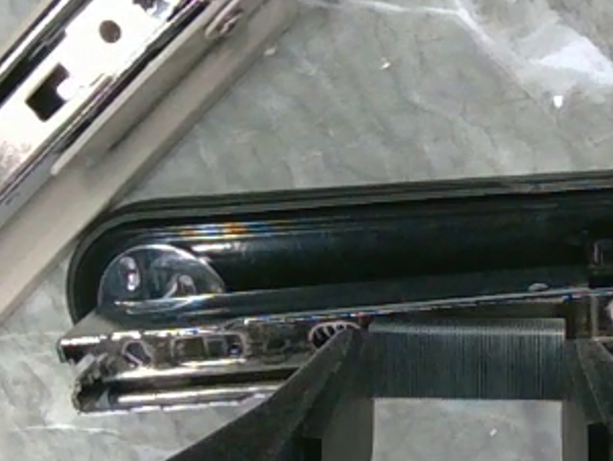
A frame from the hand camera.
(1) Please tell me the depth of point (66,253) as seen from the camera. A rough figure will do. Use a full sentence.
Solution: The distance between the lens and point (66,253) is 21 centimeters.
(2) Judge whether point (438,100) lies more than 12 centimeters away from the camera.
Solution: yes
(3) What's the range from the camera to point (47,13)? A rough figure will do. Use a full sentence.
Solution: Along the camera's viewing axis, point (47,13) is 16 centimeters out.
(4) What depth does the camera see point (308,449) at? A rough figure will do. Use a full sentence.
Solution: From where the picture was taken, point (308,449) is about 10 centimeters away.
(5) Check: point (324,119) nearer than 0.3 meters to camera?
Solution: yes
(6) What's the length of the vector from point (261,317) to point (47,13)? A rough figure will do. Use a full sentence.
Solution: Point (47,13) lies at a distance from point (261,317) of about 6 centimeters.
